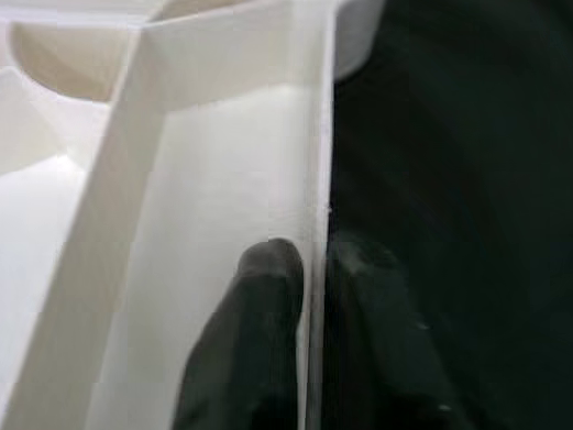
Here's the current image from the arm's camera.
Q1. How far back from the lens is the thin edge wall at [319, 236]? Reply in plain English.
A1. That's 10 centimetres.

Q2. What is the Euclidean distance between the spot at [132, 361] and the spot at [76, 42]? Reply in plain English.
A2. It comes to 12 centimetres.

Q3. The spot at [183, 401] is how far from the camera? Reply in plain English.
A3. I'd estimate 6 centimetres.

Q4. How far is the spot at [193, 245] from the thin edge wall at [319, 236]? Reply in plain English.
A4. About 7 centimetres, straight-line.

